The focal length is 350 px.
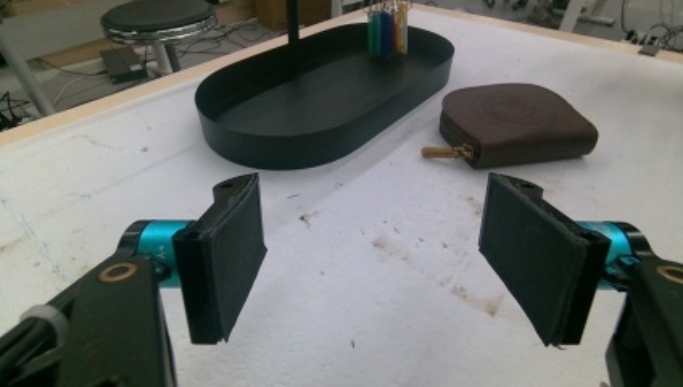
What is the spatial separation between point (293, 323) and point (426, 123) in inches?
8.51

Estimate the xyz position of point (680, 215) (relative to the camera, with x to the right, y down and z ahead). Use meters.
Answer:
(0.224, 0.014, 0.230)

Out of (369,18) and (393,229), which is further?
(369,18)

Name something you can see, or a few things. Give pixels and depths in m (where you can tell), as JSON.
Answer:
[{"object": "black tray", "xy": [322, 121]}, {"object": "white mat", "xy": [387, 266], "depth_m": 0.197}]

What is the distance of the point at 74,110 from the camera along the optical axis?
1.103 ft

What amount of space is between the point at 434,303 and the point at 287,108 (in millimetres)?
229

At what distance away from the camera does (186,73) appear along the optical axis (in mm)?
405

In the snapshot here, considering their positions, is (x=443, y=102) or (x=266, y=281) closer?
(x=266, y=281)

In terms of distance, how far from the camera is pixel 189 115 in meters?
0.325

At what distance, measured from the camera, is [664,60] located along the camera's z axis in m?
0.442

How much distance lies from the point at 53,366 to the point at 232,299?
0.035 m

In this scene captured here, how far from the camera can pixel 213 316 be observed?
3.01 inches

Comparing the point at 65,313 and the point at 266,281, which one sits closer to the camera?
the point at 65,313

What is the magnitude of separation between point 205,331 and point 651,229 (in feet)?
0.879

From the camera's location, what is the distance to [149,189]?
245 millimetres

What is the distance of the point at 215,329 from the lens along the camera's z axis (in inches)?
3.05

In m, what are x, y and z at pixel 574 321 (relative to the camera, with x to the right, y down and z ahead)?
(0.050, 0.027, 0.074)

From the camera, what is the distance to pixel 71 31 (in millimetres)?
1474
